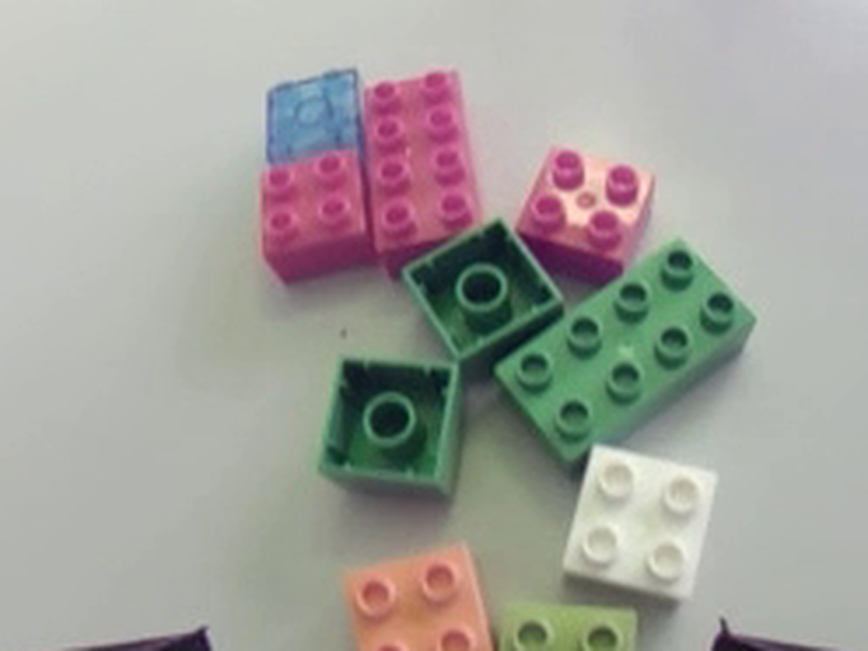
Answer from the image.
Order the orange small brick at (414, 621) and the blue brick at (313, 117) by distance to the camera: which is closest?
orange small brick
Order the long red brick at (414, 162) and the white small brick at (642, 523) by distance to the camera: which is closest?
white small brick
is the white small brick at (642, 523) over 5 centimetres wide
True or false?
false
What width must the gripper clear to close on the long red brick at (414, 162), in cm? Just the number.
3.0
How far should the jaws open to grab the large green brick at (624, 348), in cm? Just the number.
3.3
